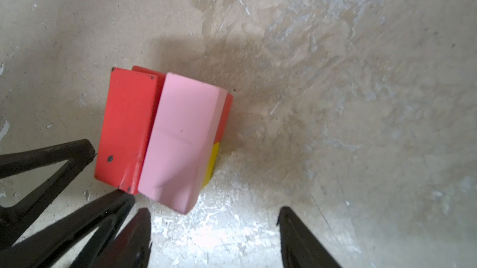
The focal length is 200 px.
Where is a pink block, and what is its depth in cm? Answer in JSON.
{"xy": [190, 105], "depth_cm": 9.8}
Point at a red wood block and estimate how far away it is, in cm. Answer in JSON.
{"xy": [132, 93], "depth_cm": 10.8}
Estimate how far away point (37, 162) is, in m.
0.127
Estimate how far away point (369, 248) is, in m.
0.112
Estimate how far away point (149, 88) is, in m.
0.105
